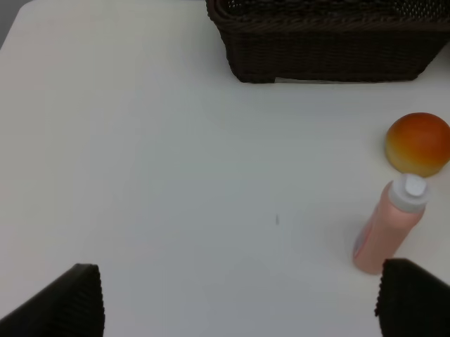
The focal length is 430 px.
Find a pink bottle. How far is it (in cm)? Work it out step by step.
Pixel: (389, 225)
Edge pixels: (372, 213), (408, 233)
Size in the image = √((408 − 372)² + (233 − 213)²) = 41 px
Actual size ≈ 3.1 cm
Depth = focal length × actual size / size in the image = 430 × 3.1 / 41 = 32.5 cm
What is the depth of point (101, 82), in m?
0.546
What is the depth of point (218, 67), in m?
0.568
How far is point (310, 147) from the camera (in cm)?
48.3
